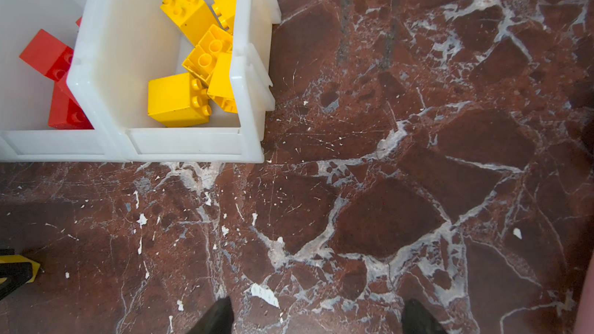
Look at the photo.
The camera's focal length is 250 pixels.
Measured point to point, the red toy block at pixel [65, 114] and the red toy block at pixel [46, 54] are 2.0 inches apart.
